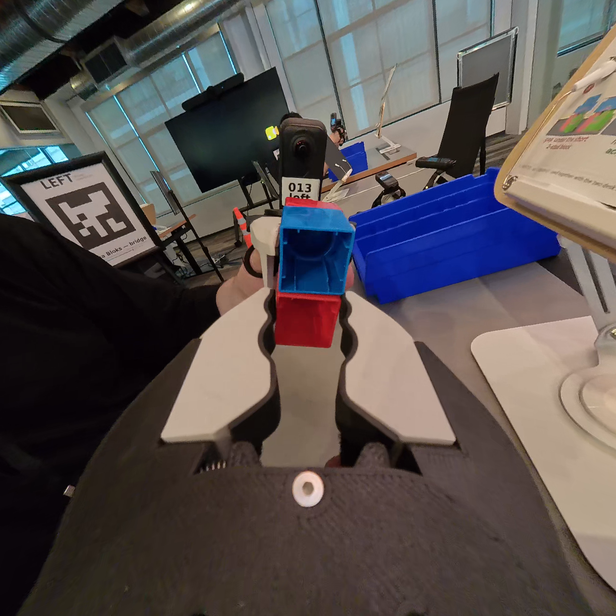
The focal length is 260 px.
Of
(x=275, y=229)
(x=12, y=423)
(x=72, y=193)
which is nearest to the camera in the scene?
(x=275, y=229)

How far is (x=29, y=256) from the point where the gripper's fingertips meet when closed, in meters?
0.384

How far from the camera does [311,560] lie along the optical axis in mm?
42

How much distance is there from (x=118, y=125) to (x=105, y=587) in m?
6.622

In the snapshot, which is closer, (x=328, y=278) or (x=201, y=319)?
(x=328, y=278)

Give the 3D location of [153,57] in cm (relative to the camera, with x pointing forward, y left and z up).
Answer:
(374.0, 223.1, 362.4)

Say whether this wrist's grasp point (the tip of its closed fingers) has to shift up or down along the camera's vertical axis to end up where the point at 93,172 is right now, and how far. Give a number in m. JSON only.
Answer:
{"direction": "up", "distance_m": 0.383}

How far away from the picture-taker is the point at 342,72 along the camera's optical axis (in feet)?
13.282

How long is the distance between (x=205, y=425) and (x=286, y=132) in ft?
0.847

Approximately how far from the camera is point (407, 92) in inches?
162.32

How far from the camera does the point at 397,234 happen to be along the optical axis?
1.828 feet

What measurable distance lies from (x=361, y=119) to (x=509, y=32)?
11.781 feet

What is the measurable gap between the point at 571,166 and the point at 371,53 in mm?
5338

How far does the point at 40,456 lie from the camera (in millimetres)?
268

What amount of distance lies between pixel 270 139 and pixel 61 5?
2174 millimetres

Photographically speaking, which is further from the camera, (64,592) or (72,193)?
(72,193)

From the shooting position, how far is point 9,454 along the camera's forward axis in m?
0.250

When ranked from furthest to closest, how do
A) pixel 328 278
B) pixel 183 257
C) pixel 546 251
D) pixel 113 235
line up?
pixel 183 257 → pixel 113 235 → pixel 546 251 → pixel 328 278

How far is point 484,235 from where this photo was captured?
1.170 feet

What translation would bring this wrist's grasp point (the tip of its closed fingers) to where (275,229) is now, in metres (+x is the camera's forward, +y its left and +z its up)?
(0.018, 0.021, 0.042)

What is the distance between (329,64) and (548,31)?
2868 millimetres

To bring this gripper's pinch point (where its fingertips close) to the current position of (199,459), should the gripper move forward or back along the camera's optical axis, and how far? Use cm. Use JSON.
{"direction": "back", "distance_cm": 8.7}

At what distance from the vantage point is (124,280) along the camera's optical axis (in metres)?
0.393

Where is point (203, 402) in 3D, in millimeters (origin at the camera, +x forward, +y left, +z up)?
(71, 29, -26)

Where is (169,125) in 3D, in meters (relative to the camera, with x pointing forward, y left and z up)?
(3.545, 1.903, 2.502)

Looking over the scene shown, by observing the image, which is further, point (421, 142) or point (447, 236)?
point (421, 142)

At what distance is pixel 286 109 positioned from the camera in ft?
11.018
